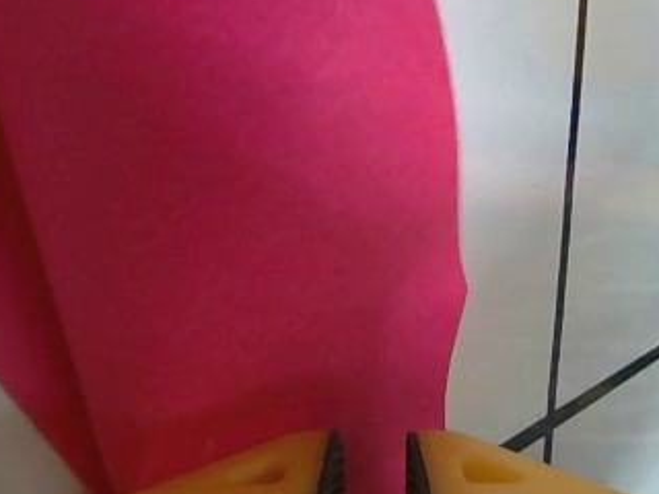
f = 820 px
(1) Camera distance of the pink paper at (182,83) in mm? Roughly is fine. Answer in a sentence.
Solution: The camera is separated from the pink paper at (182,83) by 78 mm.
(2) At what distance from the camera does the point at (77,346) appear in mm? Roughly is fine. Answer in a sentence.
Solution: The z-distance from the camera to the point at (77,346) is 75 mm.
(3) Please report the distance between the lens and the point at (472,130). Answer in mm. Roughly is fine. Answer in a sentence.
Solution: As far as I can tell, the point at (472,130) is 125 mm from the camera.
(4) Find the depth of the point at (225,225). Answer in mm. Roughly is fine. Answer in a sentence.
Solution: The image puts the point at (225,225) at a depth of 84 mm.
(5) what's the real distance the point at (274,256) to the pink paper at (182,83)
Answer in mm. Roughly is fine. Answer in a sentence.
Solution: The distance of the point at (274,256) from the pink paper at (182,83) is about 22 mm.
(6) Of the point at (645,441) and the point at (101,330), which lies nearer to the camera? Answer in a sentence.
Solution: Comparing the point at (645,441) with the point at (101,330), the nearer to the camera is the point at (101,330).
